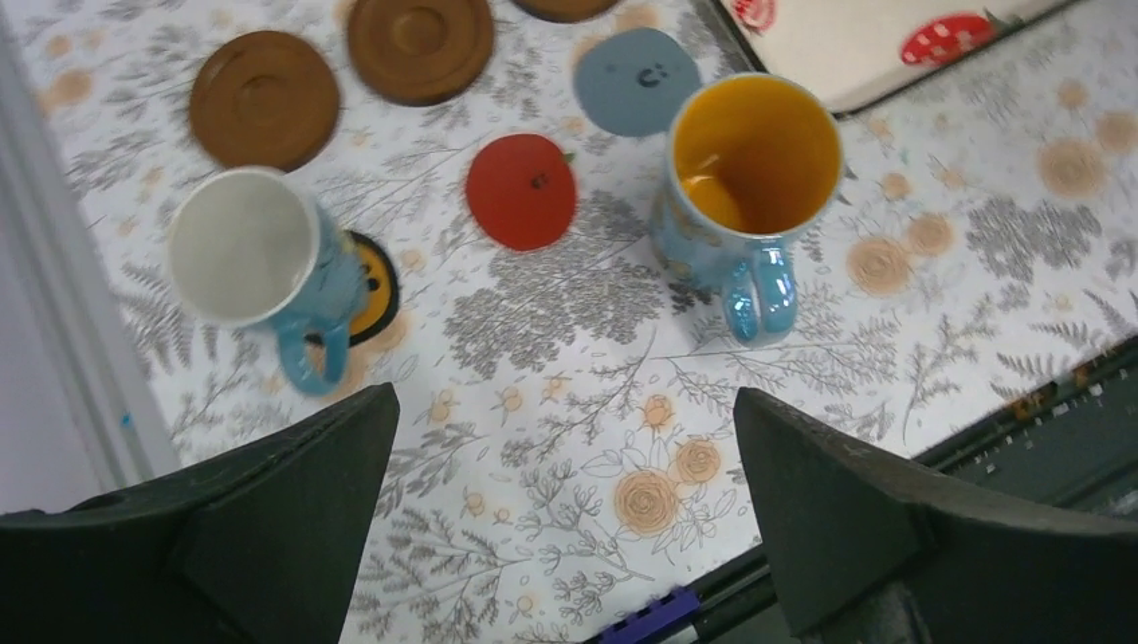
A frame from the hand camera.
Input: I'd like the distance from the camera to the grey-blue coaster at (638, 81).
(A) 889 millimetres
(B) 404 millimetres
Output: B
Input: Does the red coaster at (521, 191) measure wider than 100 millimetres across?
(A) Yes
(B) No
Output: B
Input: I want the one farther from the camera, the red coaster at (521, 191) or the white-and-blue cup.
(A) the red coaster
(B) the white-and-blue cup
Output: A
